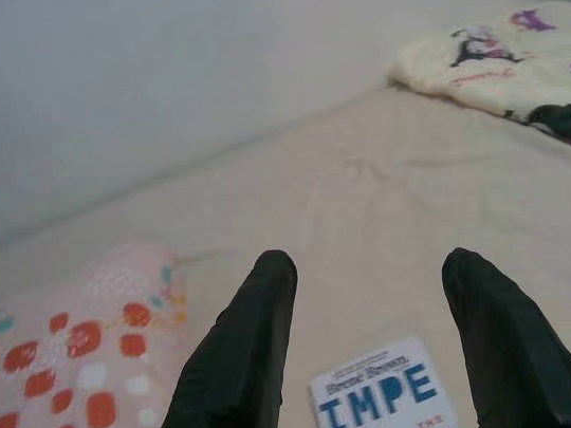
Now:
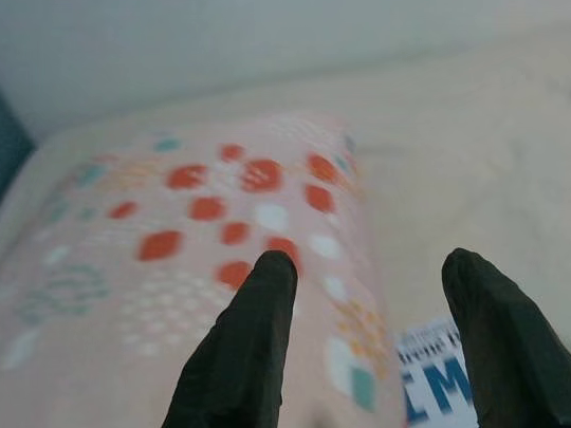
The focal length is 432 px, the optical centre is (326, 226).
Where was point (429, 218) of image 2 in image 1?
hidden
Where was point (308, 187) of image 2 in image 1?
[124, 337]
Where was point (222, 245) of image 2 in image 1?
[52, 415]
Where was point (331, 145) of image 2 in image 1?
[146, 286]
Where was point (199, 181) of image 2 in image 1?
[31, 358]
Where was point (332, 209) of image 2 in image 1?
[145, 350]
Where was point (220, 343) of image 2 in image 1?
on the gripper
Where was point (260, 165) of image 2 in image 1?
[82, 328]
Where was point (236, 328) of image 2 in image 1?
on the gripper
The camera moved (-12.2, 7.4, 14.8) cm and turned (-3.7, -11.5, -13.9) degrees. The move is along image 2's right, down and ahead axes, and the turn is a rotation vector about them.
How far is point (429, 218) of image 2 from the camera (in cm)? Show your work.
In image 1: hidden, so can't triangulate
Estimated depth ≈ 49.7 cm
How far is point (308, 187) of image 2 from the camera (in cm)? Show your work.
In image 1: (124, 337)
Lens distortion: small
Corrected for the turn = (124, 337) rotated by (3.7, 11.5, 13.9) degrees = (207, 264)
Shift in x = 207 − 308 = -101 px
Pixels from centre = 207 − 326 = -119 px
Depth = (focal length × move right − pixels from centre × move ahead) ÷ shift = (432 × (-12.2) − (-119) × 14.8) ÷ (-101) = (-5270.4 − (-1761.2)) ÷ (-101) = -3509.2 ÷ (-101) = 34.7 cm
